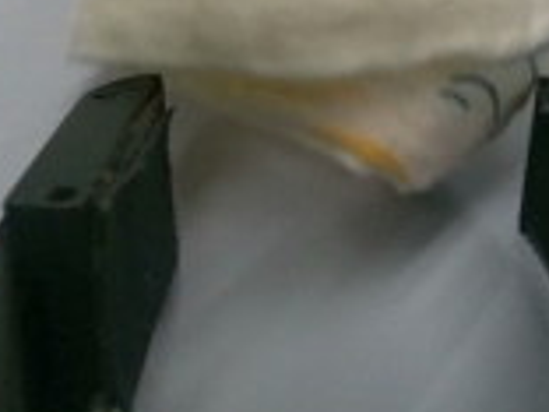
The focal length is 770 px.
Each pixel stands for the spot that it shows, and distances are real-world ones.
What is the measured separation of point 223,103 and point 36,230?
0.028 metres

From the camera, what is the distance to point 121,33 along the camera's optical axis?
0.086 meters

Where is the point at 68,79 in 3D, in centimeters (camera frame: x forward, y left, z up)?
(11.8, 3.2, 2.0)

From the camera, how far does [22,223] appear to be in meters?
0.071

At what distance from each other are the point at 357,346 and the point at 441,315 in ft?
0.043

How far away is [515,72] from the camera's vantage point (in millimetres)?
90

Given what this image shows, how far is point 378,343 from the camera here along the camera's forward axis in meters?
0.106

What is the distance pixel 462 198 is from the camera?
11.5cm

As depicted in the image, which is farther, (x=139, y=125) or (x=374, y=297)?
(x=374, y=297)

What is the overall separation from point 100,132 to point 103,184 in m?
0.011

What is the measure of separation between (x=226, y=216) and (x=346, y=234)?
0.058 feet

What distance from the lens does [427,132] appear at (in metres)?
0.091

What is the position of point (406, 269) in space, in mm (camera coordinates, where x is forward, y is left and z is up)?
(111, -19, -9)

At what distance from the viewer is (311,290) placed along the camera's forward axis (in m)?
0.108

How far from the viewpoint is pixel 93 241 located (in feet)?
0.234

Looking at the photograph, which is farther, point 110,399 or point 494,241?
point 494,241

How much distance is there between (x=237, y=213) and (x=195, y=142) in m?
0.013

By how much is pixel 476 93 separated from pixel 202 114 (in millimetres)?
46

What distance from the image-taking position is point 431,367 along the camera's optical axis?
4.15 inches

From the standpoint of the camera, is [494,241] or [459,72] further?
[494,241]

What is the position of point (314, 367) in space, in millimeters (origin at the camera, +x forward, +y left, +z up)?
(104, -6, -22)
